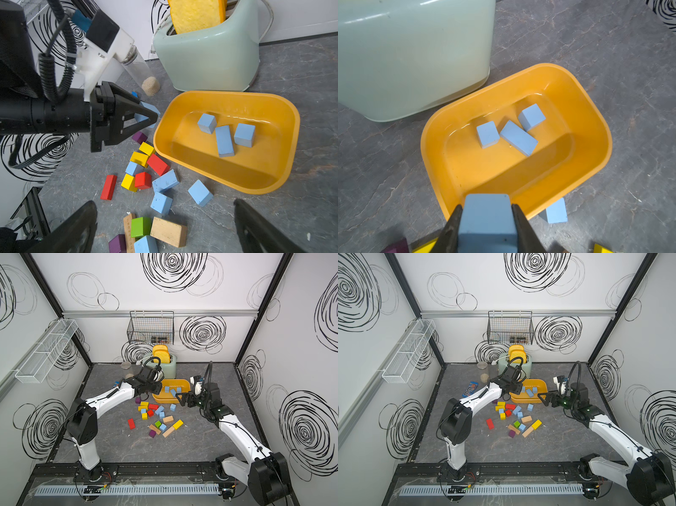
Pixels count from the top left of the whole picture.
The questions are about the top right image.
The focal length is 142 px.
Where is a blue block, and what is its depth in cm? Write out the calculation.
Pixel: (487, 218)
Endpoints: (460, 223), (514, 223)
Span in the image = 514 - 460 = 54 px
True span ~ 3.0 cm
Distance = focal length * true span / span in the image = 142 * 3.0 / 54 = 7.9 cm
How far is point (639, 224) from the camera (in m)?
0.232
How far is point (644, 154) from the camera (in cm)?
26.4
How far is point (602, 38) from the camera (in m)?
0.330
